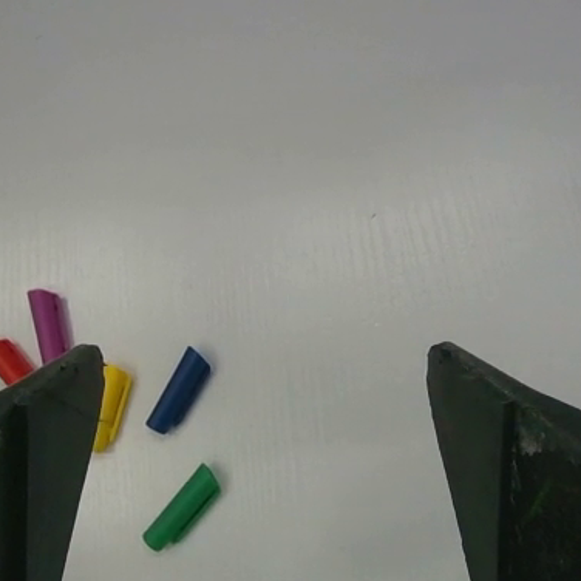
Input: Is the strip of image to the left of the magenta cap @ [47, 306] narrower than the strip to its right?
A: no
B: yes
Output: B
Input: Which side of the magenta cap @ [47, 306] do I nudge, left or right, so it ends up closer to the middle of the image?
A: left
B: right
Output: A
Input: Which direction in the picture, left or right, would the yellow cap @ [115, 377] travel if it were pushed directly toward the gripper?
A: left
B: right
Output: B
